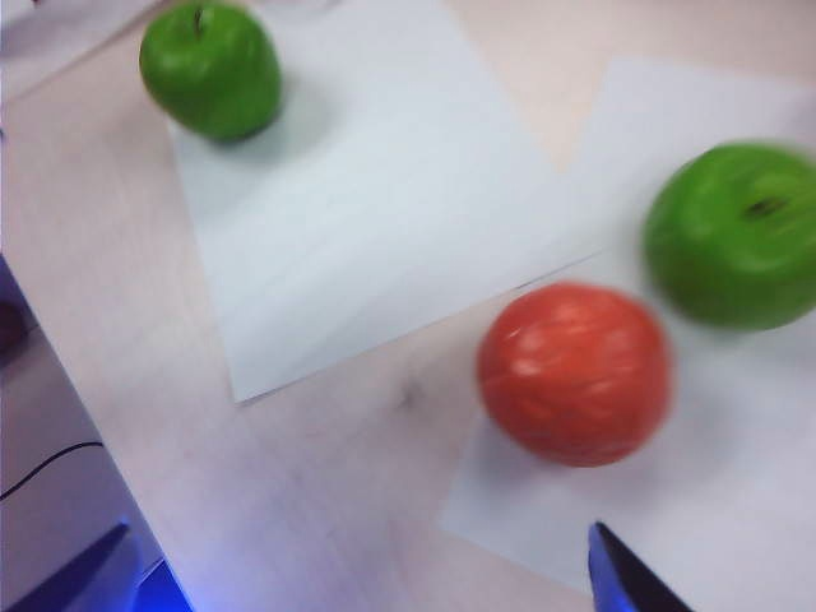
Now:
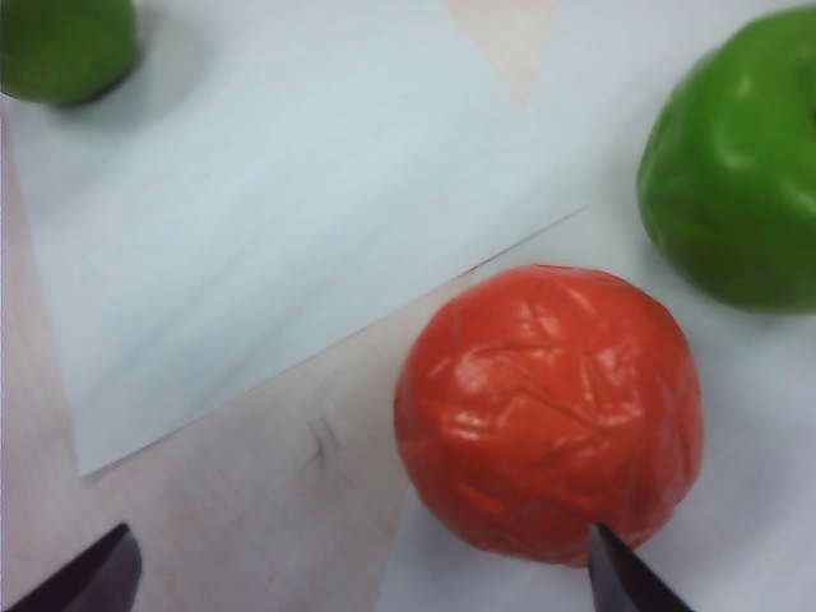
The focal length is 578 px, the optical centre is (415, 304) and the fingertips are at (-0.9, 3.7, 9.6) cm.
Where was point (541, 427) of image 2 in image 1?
[574, 370]
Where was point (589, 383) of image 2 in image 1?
[604, 347]
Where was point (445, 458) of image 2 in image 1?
[514, 386]
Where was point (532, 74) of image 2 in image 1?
[570, 154]
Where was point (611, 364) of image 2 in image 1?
[617, 338]
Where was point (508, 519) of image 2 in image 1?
[552, 422]
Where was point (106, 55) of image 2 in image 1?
[262, 109]
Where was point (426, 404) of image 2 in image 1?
[502, 356]
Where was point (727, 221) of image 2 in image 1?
[694, 265]
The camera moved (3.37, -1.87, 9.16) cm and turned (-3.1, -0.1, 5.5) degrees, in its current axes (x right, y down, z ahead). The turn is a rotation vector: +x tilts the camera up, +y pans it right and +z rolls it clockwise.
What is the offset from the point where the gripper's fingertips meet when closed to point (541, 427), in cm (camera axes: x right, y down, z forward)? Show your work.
Match in image 1: (574, 370)
Lens distortion: small
With the camera's turn undone = (574, 370) rotated by (3.1, 0.1, -5.5) degrees = (579, 323)
Disparity in y = 323 − 427 = -104 px
Pixels from centre = 323 − 304 = 19 px
Depth = (focal length × move down − pixels from centre × move ahead) ÷ disparity = (578 × (-1.87) − 19 × 9.16) ÷ (-104) = (-1080.86 − 174.04) ÷ (-104) = -1254.9 ÷ (-104) = 12.1 cm
Right of the camera = (x − centre x) × depth ÷ focal length = (541 − 415) × 12.1 ÷ 578 = 2.6 cm
Down from the camera = (y − centre y) × depth ÷ focal length = (427 − 304) × 12.1 ÷ 578 = 2.6 cm
From the fingertips = (right, down, depth) − fingertips = (2.6, 2.6, 12.1) − (-0.9, 3.7, 9.6) = (3.5, -1.1, 2.5) cm
Between the fingers? no
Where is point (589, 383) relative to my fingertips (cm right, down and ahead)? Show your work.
Match in image 1: (604, 347)
Lens distortion: small
With the camera's turn undone = (604, 347) rotated by (3.1, 0.1, -5.5) degrees = (607, 297)
Disparity in y = 297 − 383 = -86 px
Pixels from centre = 297 − 304 = -7 px
Depth = (focal length × move down − pixels from centre × move ahead) ÷ disparity = (578 × (-1.87) − (-7) × 9.16) ÷ (-86) = (-1080.86 − (-64.12)) ÷ (-86) = -1016.74 ÷ (-86) = 11.8 cm
Right of the camera = (x − centre x) × depth ÷ focal length = (589 − 415) × 11.8 ÷ 578 = 3.6 cm
Down from the camera = (y − centre y) × depth ÷ focal length = (383 − 304) × 11.8 ÷ 578 = 1.6 cm
From the fingertips = (right, down, depth) − fingertips = (3.6, 1.6, 11.8) − (-0.9, 3.7, 9.6) = (4.5, -2.1, 2.2) cm
Between the fingers? no
